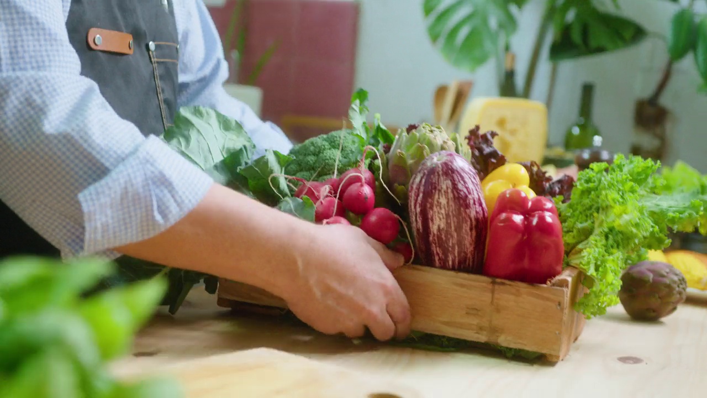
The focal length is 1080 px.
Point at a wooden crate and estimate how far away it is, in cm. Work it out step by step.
Pixel: (472, 307)
Opposite edges: (221, 287), (582, 316)
Apparent size = √((582 − 221)² + (316 − 287)²) = 362 px
True size ≈ 38.2 cm
Distance from the camera = focal length × true size / apparent size = 1080 × 38.2 / 362 = 114.0 cm
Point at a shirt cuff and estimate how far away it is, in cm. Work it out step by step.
Pixel: (141, 198)
Opposite edges: (80, 251), (191, 163)
Apparent size = √((191 − 80)² + (251 − 163)²) = 142 px
True size ≈ 13.6 cm
Distance from the camera = focal length × true size / apparent size = 1080 × 13.6 / 142 = 103.4 cm
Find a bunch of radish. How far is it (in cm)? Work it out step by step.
Pixel: (355, 206)
Opposite edges: (297, 179), (411, 247)
Apparent size = √((411 − 297)² + (247 − 179)²) = 133 px
True size ≈ 14.8 cm
Distance from the camera = focal length × true size / apparent size = 1080 × 14.8 / 133 = 120.2 cm
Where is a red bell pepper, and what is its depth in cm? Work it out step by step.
Pixel: (524, 239)
Opposite edges: (519, 189), (527, 282)
Apparent size = √((527 − 519)² + (282 − 189)²) = 93 px
True size ≈ 9.8 cm
Distance from the camera = focal length × true size / apparent size = 1080 × 9.8 / 93 = 113.8 cm
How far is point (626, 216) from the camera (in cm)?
118.9
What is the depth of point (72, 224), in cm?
105.7
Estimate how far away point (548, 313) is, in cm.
111.2
